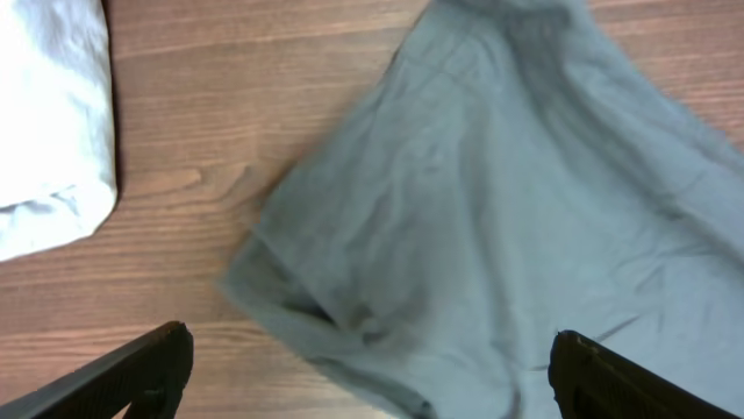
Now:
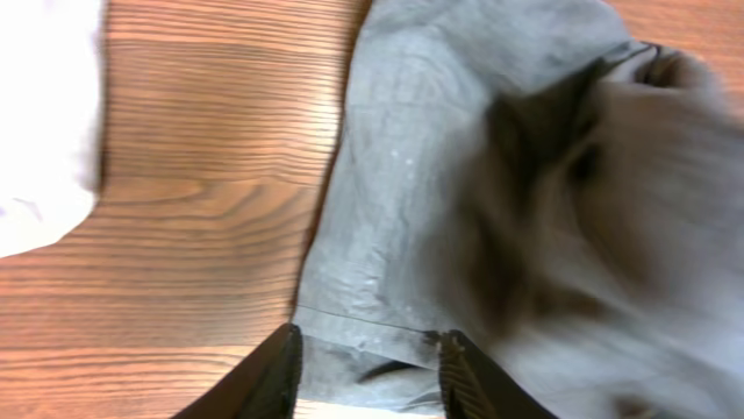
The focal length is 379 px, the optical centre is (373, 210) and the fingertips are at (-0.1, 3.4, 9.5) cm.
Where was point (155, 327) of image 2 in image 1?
[175, 305]
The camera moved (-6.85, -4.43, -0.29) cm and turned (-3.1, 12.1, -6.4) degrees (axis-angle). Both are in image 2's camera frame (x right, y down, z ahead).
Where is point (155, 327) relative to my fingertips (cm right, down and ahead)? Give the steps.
In image 1: (175, 305)
Lens distortion: small
Corrected for the turn = (175, 305) rotated by (3.1, -12.1, 6.4) degrees = (52, 266)
Shift in x = 52 - 155 = -103 px
Pixels from centre = 52 - 373 = -321 px
Depth = (focal length × move right - pixels from centre × move ahead) / shift = (379 × (-6.85) - (-321) × (-0.29)) / (-103) = (-2596.15 - 93.09) / (-103) = -2689.24 / (-103) = 26.1 cm
Right of the camera ≈ -15.2 cm
Down from the camera ≈ 8.1 cm
Offset = (right, down, depth) - fingertips = (-15.2, 8.1, 26.1) - (-0.1, 3.4, 9.5) = (-15.1, 4.7, 16.6) cm
Between the fingers? no
